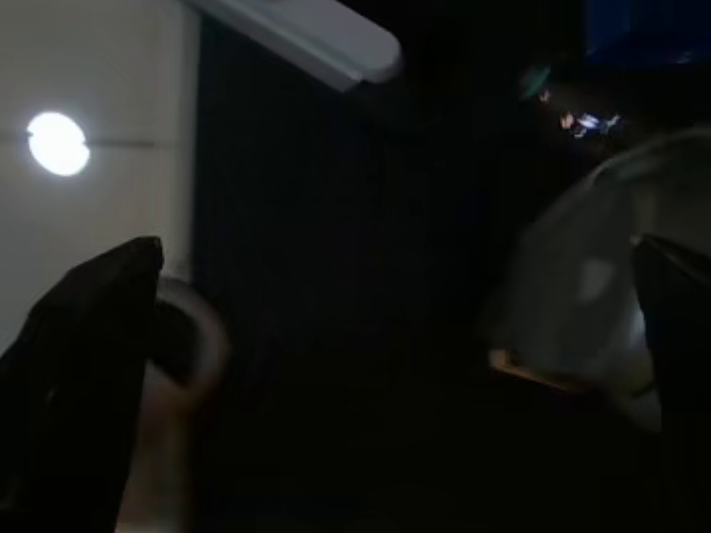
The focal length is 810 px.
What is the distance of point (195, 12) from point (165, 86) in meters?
0.06

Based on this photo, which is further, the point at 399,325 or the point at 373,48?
the point at 399,325

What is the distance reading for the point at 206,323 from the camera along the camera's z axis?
0.65 metres

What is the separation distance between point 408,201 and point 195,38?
21.2 centimetres

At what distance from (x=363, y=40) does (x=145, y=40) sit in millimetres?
195

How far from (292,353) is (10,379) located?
1.910ft

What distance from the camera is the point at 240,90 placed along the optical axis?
62.8 centimetres

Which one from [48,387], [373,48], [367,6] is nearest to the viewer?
[48,387]

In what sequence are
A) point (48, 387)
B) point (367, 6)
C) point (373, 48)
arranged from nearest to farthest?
point (48, 387) < point (373, 48) < point (367, 6)

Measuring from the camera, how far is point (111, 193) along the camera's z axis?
641 mm

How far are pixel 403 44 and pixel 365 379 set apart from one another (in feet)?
0.88

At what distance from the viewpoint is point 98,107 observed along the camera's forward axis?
2.071ft

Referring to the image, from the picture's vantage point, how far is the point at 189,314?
64.4 cm

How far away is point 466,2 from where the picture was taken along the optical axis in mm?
616

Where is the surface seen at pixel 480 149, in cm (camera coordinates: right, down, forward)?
(9.9, -9.2, 63.1)

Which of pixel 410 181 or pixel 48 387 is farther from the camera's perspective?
pixel 410 181

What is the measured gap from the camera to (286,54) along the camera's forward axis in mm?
556

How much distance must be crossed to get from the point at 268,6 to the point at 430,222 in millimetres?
212

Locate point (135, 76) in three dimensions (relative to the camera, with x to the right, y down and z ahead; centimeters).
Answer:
(-17.4, -15.1, 62.7)

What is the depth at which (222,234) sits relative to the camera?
64.4 centimetres

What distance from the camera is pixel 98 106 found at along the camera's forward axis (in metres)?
0.63

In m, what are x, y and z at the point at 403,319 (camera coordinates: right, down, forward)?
(0.038, 0.041, 0.648)

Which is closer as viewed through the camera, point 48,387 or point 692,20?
point 48,387
